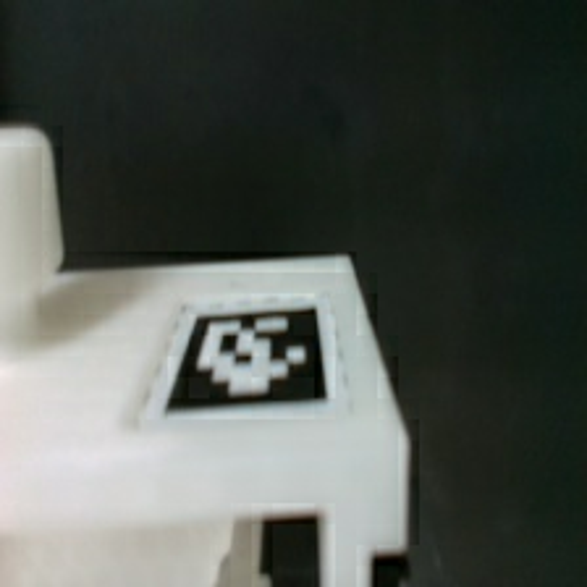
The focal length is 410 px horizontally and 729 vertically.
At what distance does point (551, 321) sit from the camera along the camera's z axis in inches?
5.48

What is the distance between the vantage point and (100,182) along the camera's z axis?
129 millimetres

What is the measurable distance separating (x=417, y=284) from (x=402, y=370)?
1.8 cm

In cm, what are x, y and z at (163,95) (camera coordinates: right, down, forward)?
(-4.0, -3.3, 12.4)

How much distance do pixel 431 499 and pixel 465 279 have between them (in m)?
0.047

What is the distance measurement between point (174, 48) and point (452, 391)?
11.0cm

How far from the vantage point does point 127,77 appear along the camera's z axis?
12.3 cm

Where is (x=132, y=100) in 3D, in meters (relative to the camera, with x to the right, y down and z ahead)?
(-0.050, -0.032, 0.125)

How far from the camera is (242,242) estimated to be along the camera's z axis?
0.436ft

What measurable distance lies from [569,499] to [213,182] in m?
0.142

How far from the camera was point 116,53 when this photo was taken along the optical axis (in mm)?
122

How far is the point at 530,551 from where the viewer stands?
15.5 centimetres

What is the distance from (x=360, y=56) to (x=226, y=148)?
0.043 meters

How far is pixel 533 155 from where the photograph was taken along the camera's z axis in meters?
0.130

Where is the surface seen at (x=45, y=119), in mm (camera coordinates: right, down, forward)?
(-76, -29, 125)

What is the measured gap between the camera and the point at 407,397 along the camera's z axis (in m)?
0.143

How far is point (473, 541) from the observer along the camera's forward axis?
0.154 metres

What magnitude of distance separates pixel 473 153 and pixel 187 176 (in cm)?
8.9
